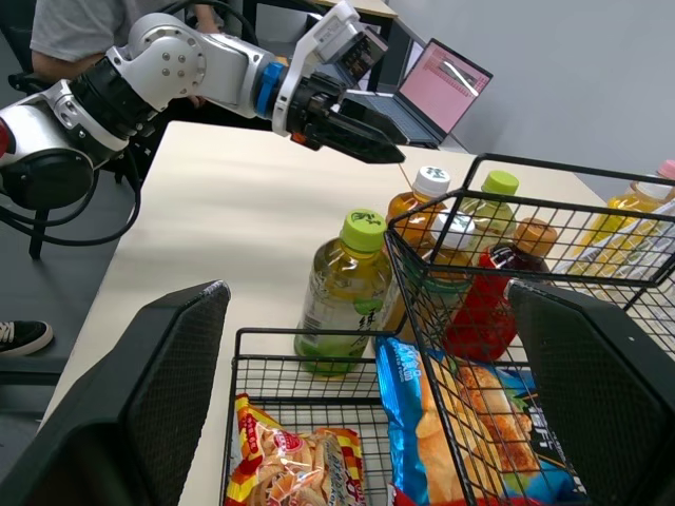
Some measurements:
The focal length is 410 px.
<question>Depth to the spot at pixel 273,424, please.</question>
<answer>Relative to the camera, the spot at pixel 273,424 sits at a depth of 263 mm.</answer>
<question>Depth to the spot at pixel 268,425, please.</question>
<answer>Relative to the camera, the spot at pixel 268,425 sits at a depth of 256 mm.</answer>
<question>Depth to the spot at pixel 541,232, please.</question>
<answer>Relative to the camera, the spot at pixel 541,232 sits at a depth of 311 mm.</answer>
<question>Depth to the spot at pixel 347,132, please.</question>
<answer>Relative to the camera, the spot at pixel 347,132 sits at a depth of 338 mm.</answer>
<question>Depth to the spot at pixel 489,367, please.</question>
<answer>Relative to the camera, the spot at pixel 489,367 sits at a depth of 286 mm.</answer>
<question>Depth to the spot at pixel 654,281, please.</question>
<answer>Relative to the camera, the spot at pixel 654,281 sits at a depth of 282 mm.</answer>
